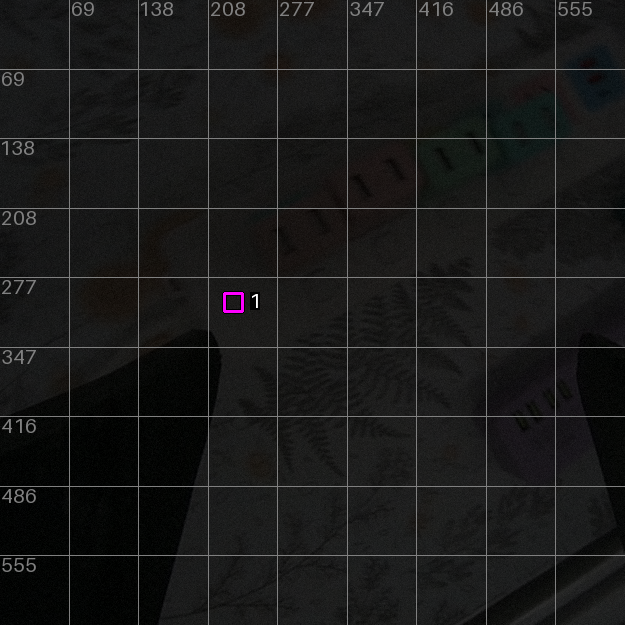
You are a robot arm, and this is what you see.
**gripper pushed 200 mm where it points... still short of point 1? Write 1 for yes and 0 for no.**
0

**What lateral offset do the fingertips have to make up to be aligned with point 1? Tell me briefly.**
I'd say 81 mm left.

